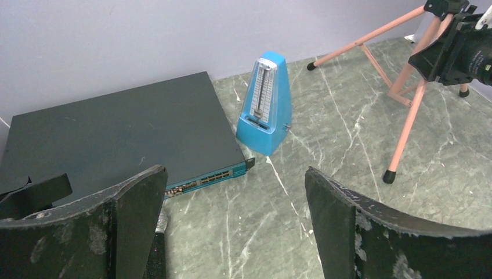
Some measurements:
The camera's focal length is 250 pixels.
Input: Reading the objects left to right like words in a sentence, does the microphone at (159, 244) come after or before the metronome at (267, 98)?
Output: Before
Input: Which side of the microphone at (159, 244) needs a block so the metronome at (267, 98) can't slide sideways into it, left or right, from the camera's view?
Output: Right
